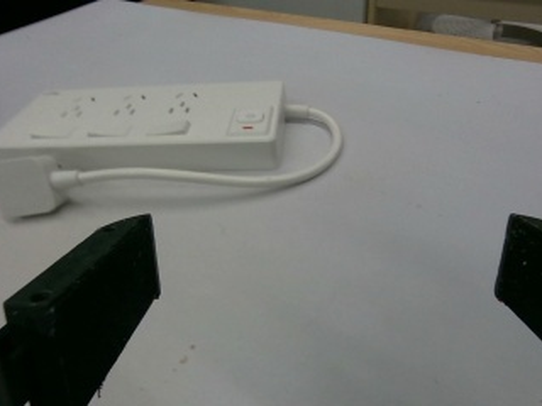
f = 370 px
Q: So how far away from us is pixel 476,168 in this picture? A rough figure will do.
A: 234 millimeters.
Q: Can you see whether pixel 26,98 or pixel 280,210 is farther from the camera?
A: Pixel 26,98.
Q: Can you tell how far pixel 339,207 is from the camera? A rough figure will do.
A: 223 millimeters.
